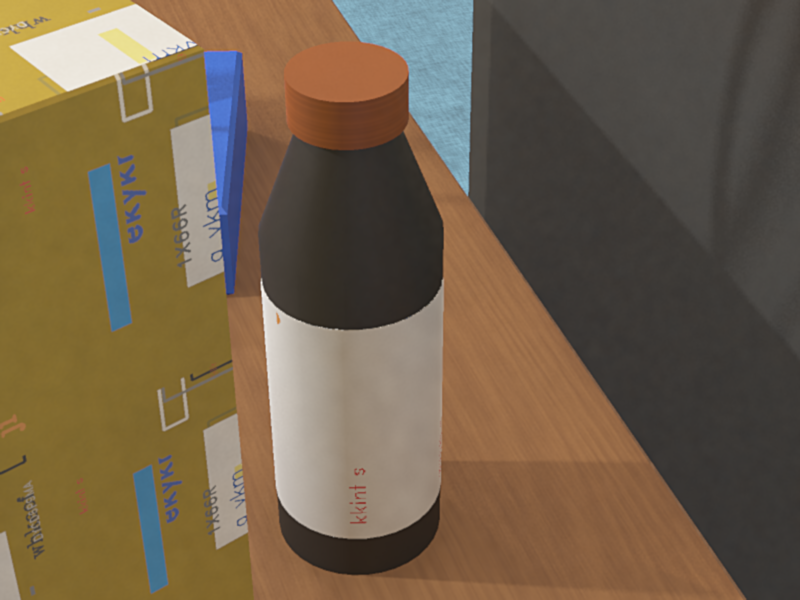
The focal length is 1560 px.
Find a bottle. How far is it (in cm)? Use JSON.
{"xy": [353, 317], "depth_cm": 38.9}
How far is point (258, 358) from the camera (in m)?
0.523
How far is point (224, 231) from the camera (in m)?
0.533
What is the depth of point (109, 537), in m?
0.302
